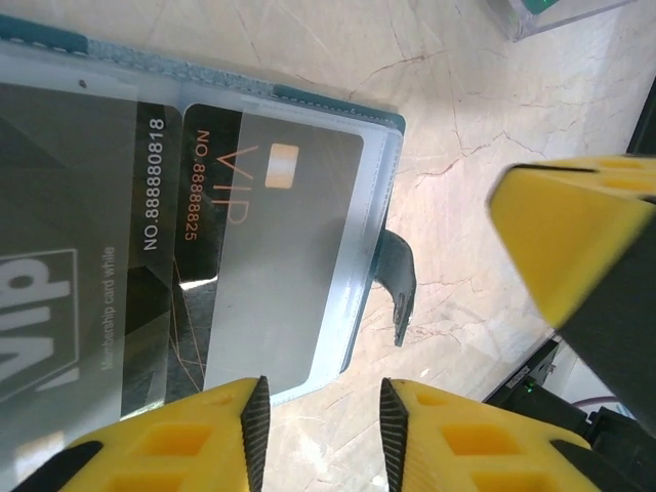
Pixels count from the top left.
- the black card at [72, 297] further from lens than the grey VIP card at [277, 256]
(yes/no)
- No
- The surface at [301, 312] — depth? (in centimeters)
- That's 12.8 centimeters.
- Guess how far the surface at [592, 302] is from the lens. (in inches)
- About 3.5 inches from the camera.
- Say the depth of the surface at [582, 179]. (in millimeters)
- 94 millimeters, roughly.
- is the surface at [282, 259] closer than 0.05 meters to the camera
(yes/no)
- No
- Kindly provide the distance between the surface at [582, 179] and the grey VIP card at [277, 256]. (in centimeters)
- I'd say 7.8 centimeters.
